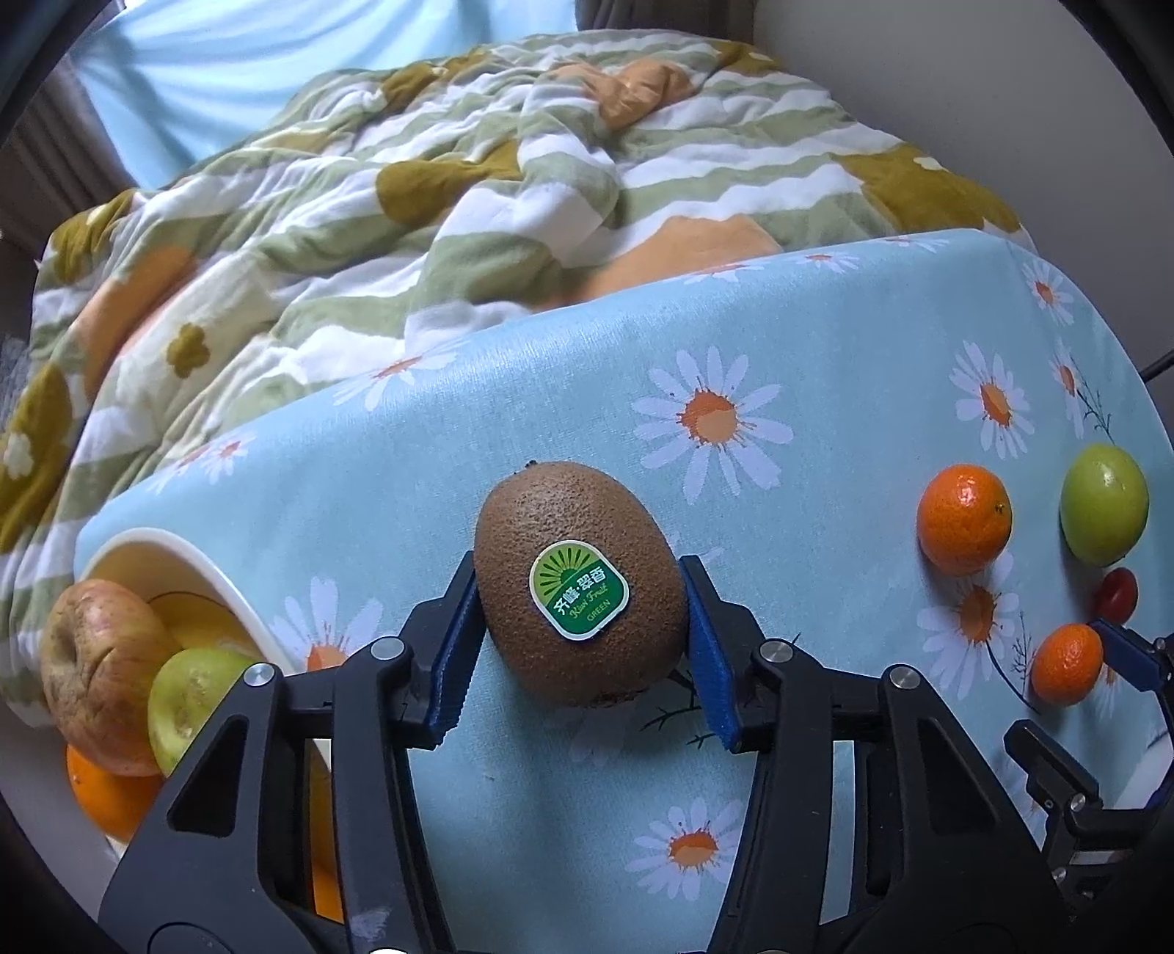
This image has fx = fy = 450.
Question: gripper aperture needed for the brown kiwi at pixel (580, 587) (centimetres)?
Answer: 4.6

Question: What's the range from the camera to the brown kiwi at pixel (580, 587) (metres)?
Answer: 0.091

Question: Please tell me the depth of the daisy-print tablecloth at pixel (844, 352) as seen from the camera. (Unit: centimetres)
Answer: 15.1

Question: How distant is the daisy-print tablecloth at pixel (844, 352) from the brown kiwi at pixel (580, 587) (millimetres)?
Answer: 135

